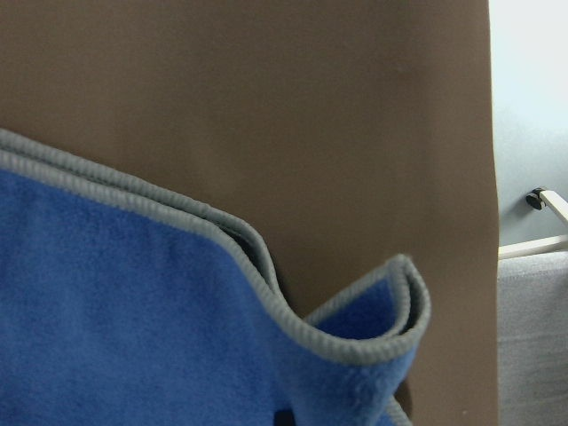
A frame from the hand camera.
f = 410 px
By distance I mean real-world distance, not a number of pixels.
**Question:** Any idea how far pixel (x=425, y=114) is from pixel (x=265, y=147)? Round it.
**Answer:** Approximately 6 cm.

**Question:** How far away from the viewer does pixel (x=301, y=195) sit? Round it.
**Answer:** Approximately 16 cm.

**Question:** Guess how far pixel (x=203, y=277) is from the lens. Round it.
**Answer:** Approximately 16 cm.

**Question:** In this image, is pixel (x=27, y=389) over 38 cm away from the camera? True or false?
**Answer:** False.

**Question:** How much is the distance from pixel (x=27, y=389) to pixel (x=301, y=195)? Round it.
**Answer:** Approximately 13 cm.

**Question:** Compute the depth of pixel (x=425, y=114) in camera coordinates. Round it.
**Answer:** Approximately 16 cm.

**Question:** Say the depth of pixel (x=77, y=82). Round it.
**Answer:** Approximately 15 cm.

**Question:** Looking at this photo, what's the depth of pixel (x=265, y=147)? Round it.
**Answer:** Approximately 16 cm.

